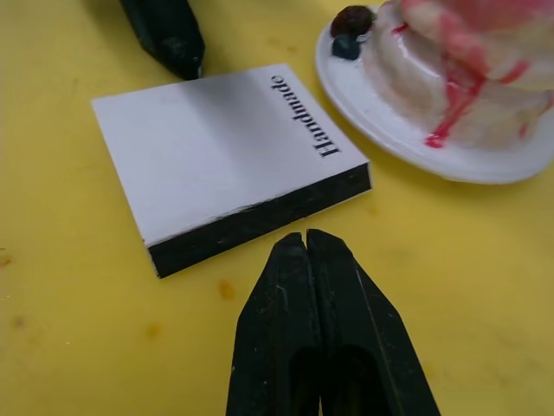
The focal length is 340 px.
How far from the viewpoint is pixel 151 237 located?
0.102m

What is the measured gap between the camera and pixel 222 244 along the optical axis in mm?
112

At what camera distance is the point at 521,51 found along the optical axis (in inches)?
4.16

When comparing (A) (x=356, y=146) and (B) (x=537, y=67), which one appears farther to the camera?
(A) (x=356, y=146)

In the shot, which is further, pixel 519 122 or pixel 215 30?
pixel 215 30

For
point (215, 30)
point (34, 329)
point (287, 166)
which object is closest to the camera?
point (34, 329)

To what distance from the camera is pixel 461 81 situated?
12.1cm

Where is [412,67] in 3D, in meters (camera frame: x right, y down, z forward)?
(0.053, -0.054, 0.129)

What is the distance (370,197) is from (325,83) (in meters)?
0.054

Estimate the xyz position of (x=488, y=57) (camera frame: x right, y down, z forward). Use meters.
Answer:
(0.070, -0.049, 0.110)

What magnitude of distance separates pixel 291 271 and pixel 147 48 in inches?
5.15

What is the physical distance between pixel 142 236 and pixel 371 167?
94 millimetres

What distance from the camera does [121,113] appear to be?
125mm

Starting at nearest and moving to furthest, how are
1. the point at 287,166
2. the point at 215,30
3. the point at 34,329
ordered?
the point at 34,329 < the point at 287,166 < the point at 215,30

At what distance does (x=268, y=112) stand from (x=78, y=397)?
11.2cm

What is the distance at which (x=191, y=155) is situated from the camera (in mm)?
121

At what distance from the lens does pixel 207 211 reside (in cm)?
11.0

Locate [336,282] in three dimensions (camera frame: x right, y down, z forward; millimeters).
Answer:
(13, 16, 71)

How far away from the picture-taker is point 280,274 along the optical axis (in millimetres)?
73

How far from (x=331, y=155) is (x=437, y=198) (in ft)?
0.169

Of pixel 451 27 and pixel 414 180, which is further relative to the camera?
pixel 414 180

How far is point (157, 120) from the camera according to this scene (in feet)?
0.415

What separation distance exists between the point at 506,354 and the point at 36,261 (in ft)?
0.508
